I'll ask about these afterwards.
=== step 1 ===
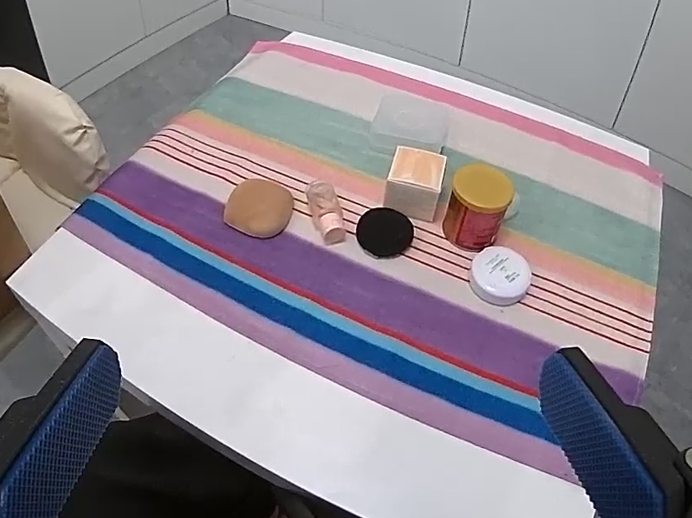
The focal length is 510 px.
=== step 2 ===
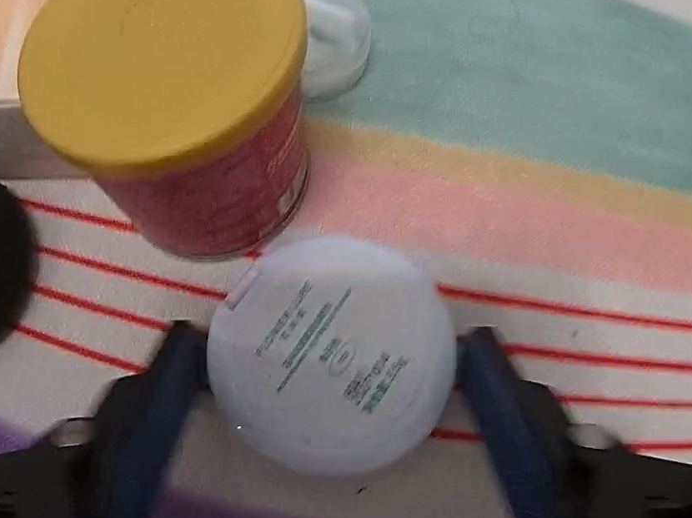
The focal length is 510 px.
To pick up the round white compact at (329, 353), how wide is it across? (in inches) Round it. 2 in
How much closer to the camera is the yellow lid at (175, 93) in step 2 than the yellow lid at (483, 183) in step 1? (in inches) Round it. 14 in
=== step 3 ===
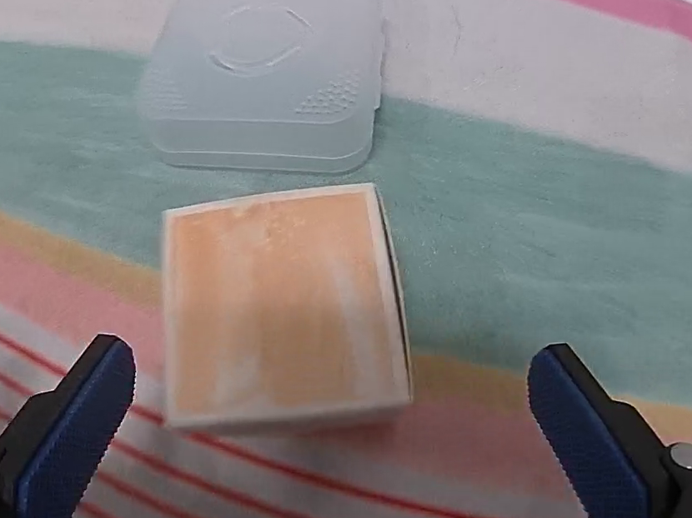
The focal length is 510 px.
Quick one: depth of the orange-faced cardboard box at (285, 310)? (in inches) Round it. 4 in
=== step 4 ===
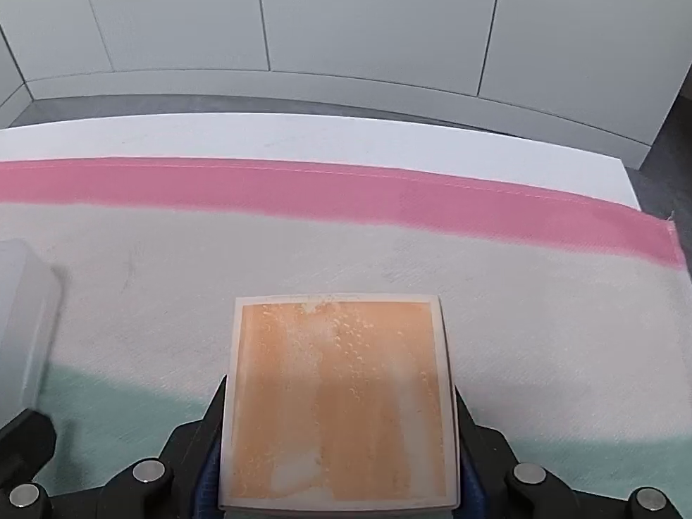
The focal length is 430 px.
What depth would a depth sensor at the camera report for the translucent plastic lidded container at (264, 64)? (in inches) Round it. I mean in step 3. 6 in
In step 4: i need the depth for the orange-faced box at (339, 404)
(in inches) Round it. 3 in
